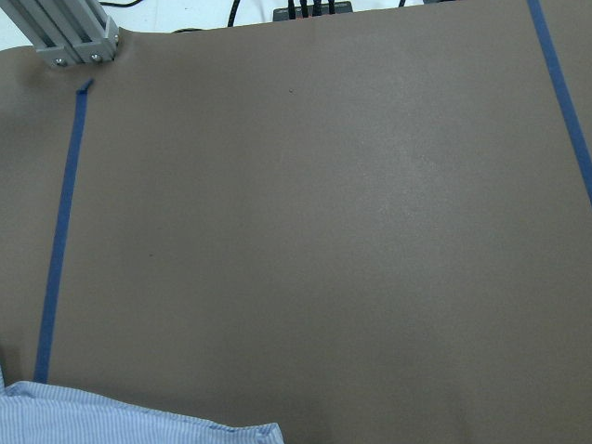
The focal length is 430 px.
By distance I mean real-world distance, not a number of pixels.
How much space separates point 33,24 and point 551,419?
0.470 meters

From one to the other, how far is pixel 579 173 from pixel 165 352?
0.321 meters

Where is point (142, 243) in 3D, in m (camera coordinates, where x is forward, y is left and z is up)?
(0.325, 0.116, -0.016)

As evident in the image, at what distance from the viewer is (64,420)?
0.915 ft

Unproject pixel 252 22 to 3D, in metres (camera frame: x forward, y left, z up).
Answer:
(0.533, 0.054, 0.247)

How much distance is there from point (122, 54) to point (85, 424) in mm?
307

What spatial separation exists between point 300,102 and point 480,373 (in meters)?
0.242

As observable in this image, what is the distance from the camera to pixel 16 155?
365 millimetres

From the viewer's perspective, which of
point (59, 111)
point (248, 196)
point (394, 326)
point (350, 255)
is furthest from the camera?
point (59, 111)

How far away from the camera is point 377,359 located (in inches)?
10.99

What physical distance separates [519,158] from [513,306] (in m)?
0.113

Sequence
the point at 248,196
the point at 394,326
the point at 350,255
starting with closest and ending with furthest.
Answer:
1. the point at 394,326
2. the point at 350,255
3. the point at 248,196

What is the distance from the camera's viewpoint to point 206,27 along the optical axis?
0.543 metres

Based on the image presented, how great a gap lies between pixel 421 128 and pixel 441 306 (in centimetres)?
13.9

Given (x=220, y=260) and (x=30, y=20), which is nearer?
(x=220, y=260)

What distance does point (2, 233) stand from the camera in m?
0.339

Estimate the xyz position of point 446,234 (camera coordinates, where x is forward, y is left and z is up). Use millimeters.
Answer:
(305, -107, -9)

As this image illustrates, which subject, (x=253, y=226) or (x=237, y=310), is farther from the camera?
(x=253, y=226)

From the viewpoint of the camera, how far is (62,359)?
0.299 meters

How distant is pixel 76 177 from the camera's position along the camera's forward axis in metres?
0.351

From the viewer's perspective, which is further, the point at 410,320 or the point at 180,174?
the point at 180,174

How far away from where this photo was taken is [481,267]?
29.4cm

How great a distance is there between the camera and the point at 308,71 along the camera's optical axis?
0.368 m
